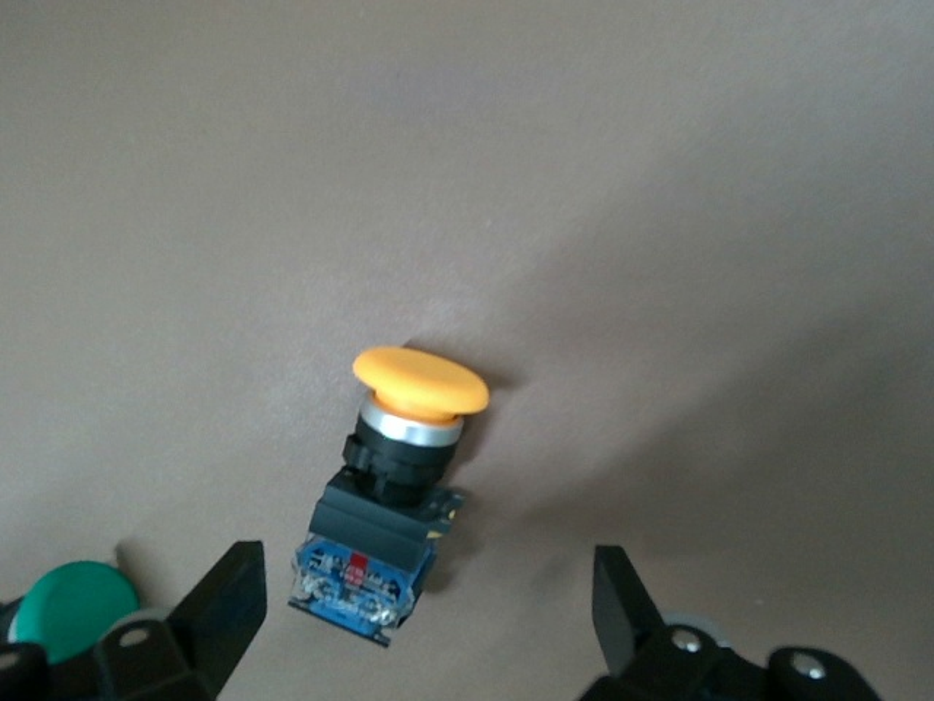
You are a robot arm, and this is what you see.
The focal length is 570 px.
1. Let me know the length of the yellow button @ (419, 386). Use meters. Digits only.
0.037
